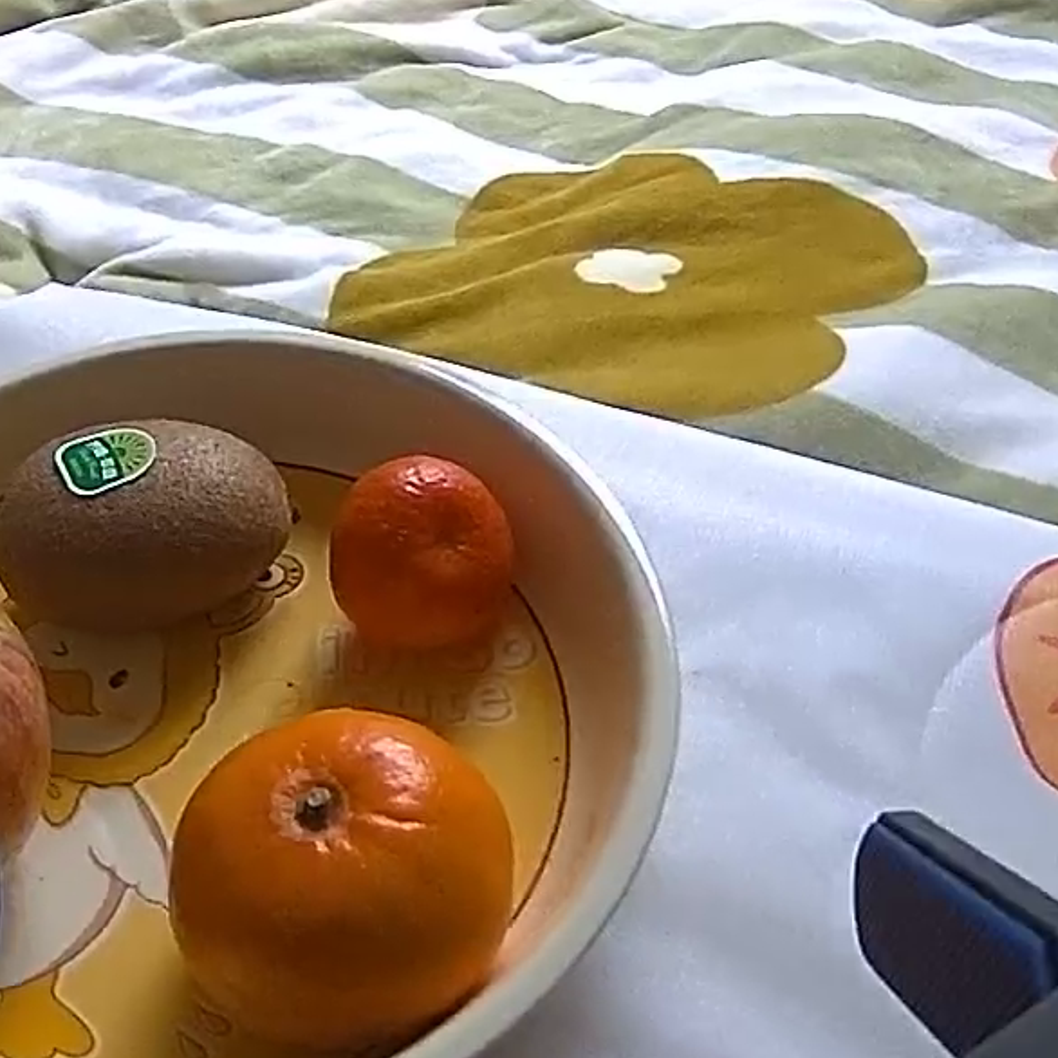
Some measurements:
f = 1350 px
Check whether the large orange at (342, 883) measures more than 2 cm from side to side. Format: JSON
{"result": true}
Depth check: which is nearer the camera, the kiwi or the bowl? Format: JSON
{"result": "bowl"}
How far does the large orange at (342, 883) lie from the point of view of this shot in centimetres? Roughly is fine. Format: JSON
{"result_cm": 20}
